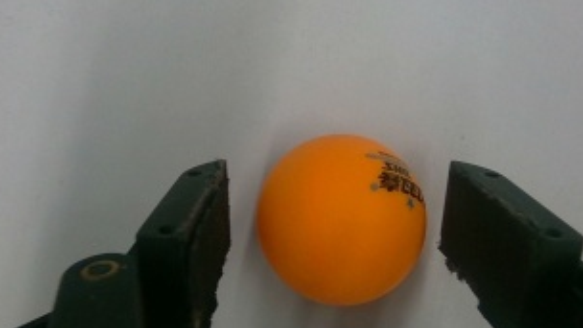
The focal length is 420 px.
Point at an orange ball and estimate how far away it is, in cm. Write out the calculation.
Pixel: (342, 204)
Edge pixels: (341, 135), (341, 304)
Apparent span = 304 − 135 = 169 px
Physical span ≈ 3.9 cm
Distance = focal length × physical span / apparent span = 420 × 3.9 / 169 = 9.7 cm
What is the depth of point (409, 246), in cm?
9.4
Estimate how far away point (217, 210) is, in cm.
8.8
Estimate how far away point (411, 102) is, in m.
0.127
